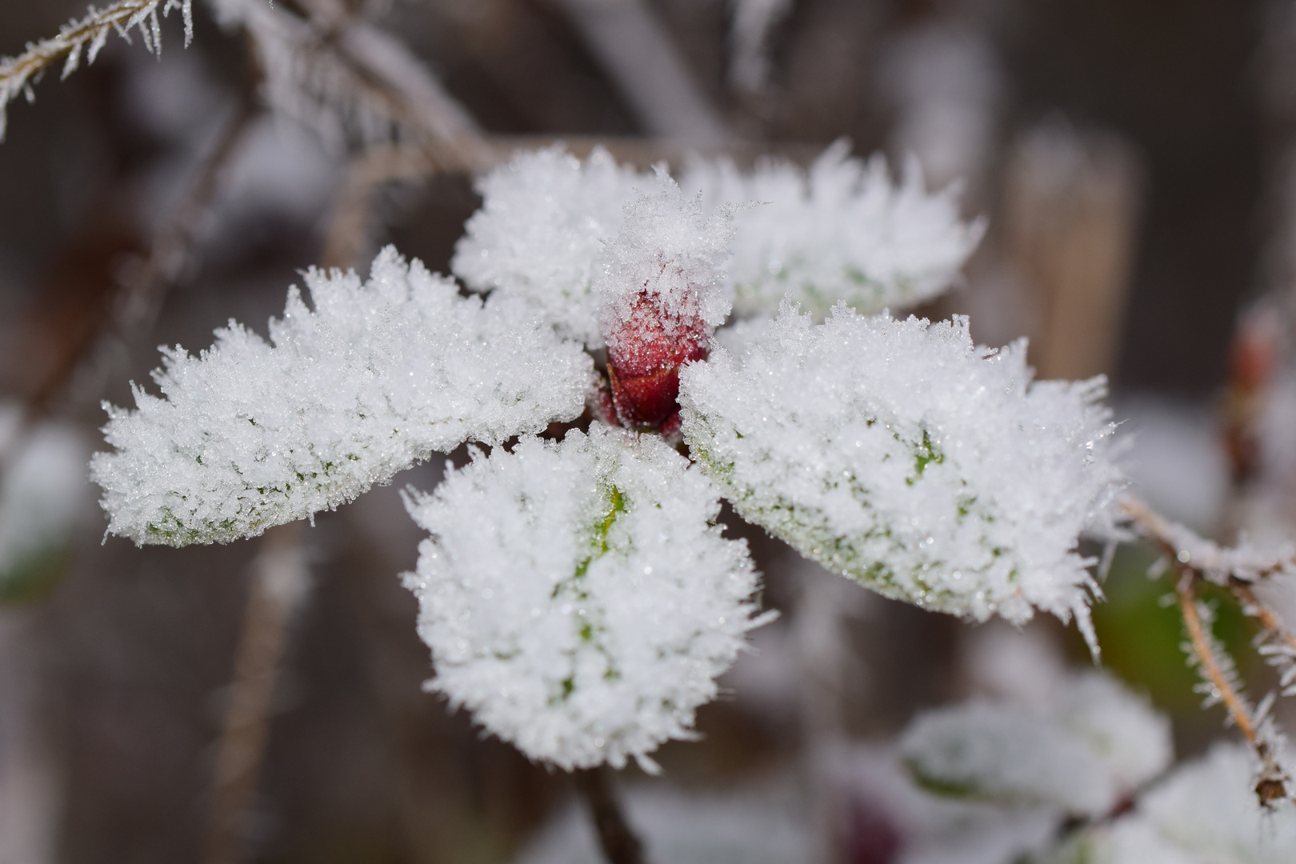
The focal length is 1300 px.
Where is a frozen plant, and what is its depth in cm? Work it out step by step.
Location: (614, 493)
Edge pixels: (108, 438), (1111, 430)
Size in the image = √((1111 − 108)² + (438 − 430)²) = 1003 px
True size ≈ 6.0 cm
Distance from the camera = focal length × true size ÷ size in the image = 1300 × 6.0 ÷ 1003 = 7.8 cm
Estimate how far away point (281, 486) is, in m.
0.078
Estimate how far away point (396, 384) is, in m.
0.080
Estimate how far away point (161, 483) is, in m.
0.077
